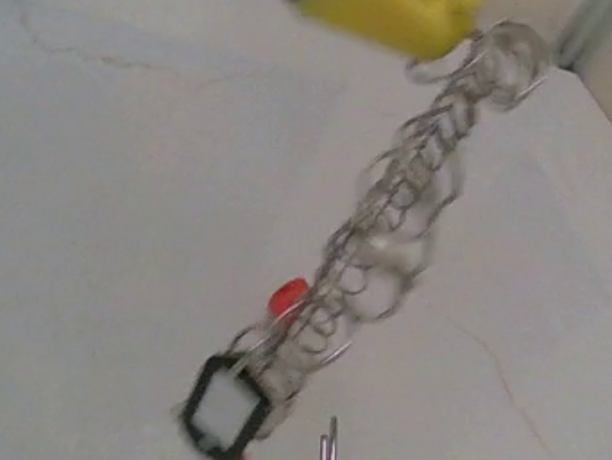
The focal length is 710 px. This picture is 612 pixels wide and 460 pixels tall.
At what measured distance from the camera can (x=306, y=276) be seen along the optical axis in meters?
0.389

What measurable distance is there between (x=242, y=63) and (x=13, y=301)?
10.94 inches

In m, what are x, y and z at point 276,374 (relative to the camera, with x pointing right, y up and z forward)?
(-0.008, -0.038, 0.182)

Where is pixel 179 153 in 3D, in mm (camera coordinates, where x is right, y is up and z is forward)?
(-74, 45, 421)

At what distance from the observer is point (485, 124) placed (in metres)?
0.614

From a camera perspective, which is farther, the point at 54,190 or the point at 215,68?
the point at 215,68

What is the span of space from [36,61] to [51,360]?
21.6 cm

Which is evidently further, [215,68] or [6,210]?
[215,68]

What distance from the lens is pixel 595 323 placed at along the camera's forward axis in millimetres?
466

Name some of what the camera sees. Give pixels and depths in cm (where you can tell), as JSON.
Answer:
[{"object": "keyring", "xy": [392, 222]}, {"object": "black-framed square tag", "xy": [228, 407], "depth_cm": 18.8}, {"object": "red-headed key", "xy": [287, 298]}]

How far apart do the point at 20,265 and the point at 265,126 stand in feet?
0.679

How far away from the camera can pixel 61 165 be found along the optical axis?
1.231 ft

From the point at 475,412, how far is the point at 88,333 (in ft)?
0.656

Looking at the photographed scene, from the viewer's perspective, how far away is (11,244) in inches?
12.84

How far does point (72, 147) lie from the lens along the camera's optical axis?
1.275 feet

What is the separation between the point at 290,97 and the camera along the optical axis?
1.697ft

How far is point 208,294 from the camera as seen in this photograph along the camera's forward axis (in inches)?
13.81

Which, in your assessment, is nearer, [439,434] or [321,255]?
[439,434]
